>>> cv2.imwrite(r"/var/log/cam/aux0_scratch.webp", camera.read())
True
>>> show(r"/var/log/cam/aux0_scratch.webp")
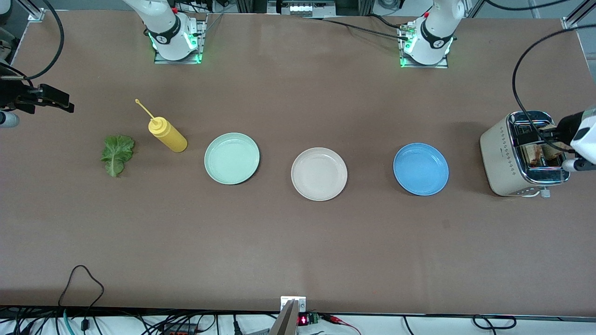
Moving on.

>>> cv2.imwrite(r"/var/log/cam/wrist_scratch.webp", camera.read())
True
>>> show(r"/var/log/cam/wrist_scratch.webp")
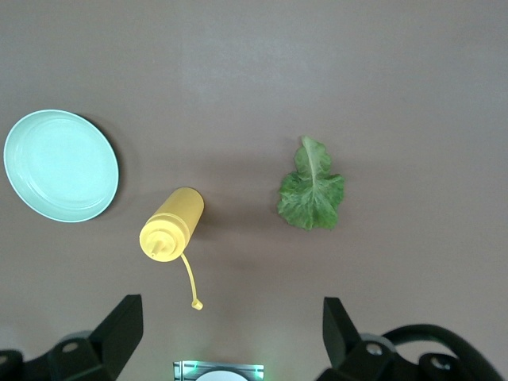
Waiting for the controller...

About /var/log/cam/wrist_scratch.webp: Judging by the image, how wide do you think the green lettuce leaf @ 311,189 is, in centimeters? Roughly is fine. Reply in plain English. The width of the green lettuce leaf @ 311,189 is 11 cm.
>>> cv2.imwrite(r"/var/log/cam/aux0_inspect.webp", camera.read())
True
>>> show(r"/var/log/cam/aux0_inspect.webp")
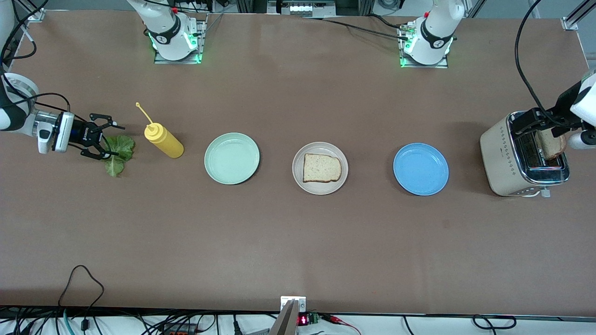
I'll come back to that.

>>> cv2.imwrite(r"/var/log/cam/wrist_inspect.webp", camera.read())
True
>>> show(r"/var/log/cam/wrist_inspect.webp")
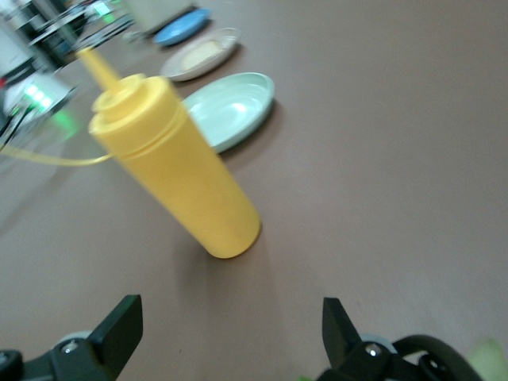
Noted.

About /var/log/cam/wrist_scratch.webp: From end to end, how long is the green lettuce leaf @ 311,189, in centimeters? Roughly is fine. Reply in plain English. The longest visible dimension of the green lettuce leaf @ 311,189 is 15 cm.
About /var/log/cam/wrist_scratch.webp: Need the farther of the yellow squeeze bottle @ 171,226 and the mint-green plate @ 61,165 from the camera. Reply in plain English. Of the yellow squeeze bottle @ 171,226 and the mint-green plate @ 61,165, the camera is farther from the mint-green plate.
